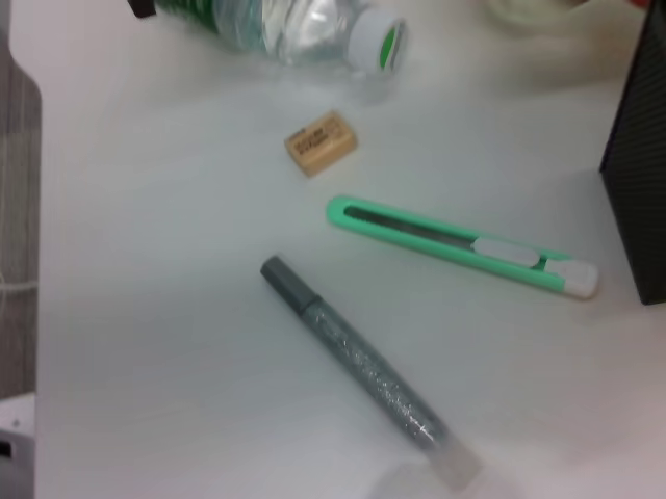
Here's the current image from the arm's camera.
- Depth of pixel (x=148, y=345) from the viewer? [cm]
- 30.1 centimetres
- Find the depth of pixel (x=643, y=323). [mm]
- 264 millimetres
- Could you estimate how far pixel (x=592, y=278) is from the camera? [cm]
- 27.1 centimetres
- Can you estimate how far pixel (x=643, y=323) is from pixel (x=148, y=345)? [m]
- 0.221 metres
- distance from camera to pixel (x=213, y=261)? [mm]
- 315 millimetres
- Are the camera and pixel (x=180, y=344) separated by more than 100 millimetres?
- yes
